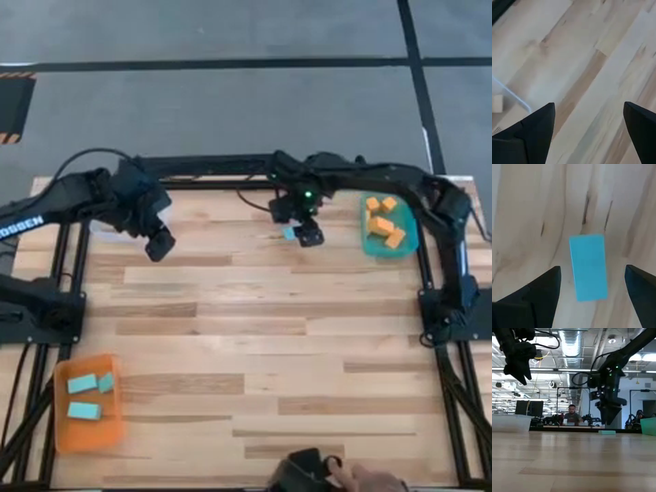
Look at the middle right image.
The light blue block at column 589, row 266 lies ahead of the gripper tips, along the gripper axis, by 2.7 cm.
